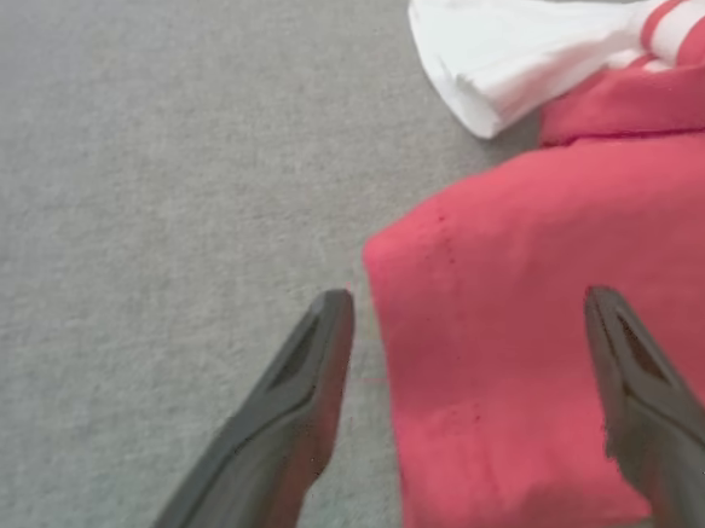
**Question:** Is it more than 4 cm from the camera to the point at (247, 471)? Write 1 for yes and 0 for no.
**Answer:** 1

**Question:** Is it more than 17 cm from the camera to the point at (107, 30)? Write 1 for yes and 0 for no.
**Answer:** 1

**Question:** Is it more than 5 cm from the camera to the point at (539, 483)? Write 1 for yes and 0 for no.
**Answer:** 1

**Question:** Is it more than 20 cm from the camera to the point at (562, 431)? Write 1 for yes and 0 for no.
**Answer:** 0

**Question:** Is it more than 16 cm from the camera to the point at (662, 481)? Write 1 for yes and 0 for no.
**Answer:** 0

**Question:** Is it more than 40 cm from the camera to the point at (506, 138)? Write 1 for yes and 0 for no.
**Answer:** 0

